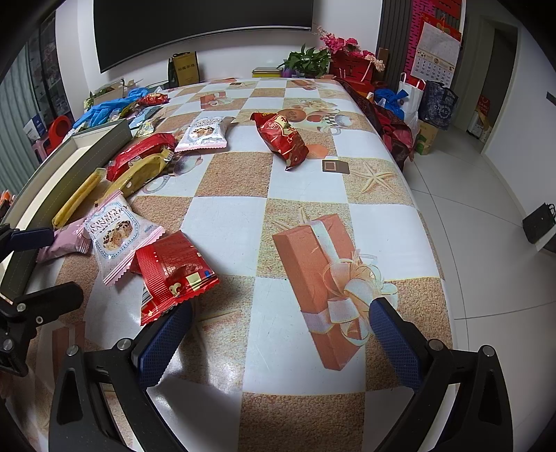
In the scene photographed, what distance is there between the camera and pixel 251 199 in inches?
6.31

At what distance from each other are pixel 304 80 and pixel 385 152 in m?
0.33

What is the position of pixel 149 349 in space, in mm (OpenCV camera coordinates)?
(-50, 42, 63)

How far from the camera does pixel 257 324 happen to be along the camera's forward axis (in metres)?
0.11

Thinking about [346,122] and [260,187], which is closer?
[260,187]

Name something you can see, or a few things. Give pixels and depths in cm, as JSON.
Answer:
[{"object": "white pack", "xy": [203, 134], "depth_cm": 20.0}, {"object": "red pack", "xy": [170, 271], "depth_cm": 9.3}]

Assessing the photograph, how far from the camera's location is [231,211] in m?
0.15

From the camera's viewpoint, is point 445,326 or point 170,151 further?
point 170,151

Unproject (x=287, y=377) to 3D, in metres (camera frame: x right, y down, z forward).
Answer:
(0.003, 0.069, 0.091)

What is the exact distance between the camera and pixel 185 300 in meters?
0.09

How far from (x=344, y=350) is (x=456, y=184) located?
164.7 centimetres

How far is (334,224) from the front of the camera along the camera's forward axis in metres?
0.15

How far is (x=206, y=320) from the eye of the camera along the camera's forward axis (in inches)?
4.22

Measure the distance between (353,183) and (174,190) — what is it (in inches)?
6.16

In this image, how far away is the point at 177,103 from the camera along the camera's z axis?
32.2 cm

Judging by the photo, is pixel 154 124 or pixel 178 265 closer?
pixel 178 265

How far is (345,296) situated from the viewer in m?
0.12

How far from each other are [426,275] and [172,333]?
15.4cm
